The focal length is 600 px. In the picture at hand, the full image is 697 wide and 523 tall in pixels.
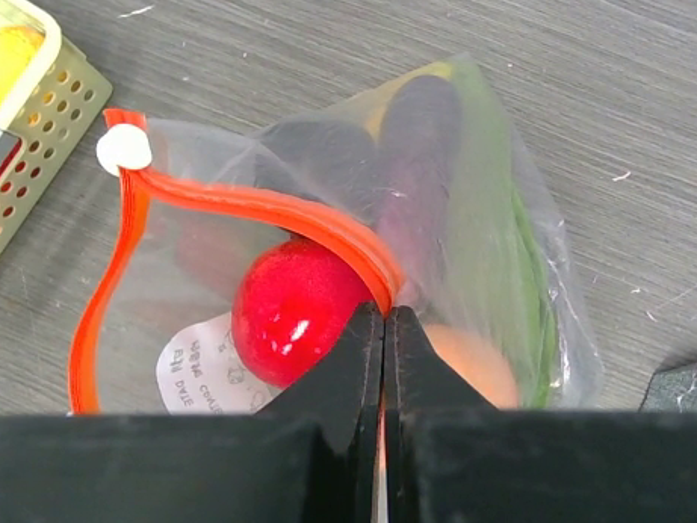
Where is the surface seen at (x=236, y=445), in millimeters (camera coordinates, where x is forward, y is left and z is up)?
(35, 6, -11)

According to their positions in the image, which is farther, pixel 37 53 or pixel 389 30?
pixel 389 30

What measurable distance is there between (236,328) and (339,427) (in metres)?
0.23

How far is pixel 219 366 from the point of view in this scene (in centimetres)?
29.4

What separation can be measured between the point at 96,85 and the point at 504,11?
0.880ft

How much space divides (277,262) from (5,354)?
8.82 inches

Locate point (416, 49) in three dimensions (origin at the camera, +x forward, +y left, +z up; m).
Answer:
(0.388, -0.045, 0.141)

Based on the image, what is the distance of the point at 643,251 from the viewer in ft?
1.18

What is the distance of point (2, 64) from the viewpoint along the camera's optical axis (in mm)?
353

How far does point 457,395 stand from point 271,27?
36.5 cm

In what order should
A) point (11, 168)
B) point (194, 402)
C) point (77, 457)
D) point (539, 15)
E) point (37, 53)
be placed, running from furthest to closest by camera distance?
point (539, 15)
point (11, 168)
point (37, 53)
point (194, 402)
point (77, 457)

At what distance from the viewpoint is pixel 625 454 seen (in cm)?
3.3

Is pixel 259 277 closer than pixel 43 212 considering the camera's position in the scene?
Yes

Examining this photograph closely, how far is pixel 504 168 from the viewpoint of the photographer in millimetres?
372

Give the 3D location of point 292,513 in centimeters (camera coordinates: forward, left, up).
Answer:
(3.9, 0.4, -1.6)

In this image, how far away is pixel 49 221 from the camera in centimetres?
40.3

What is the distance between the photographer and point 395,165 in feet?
1.24

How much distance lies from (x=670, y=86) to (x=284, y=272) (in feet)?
0.92

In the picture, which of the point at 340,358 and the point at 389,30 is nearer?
the point at 340,358

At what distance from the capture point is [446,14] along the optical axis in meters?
0.39

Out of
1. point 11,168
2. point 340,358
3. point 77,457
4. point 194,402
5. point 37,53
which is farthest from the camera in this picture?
point 11,168

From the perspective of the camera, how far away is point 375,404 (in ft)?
0.29

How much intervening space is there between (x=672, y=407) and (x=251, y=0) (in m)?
0.38
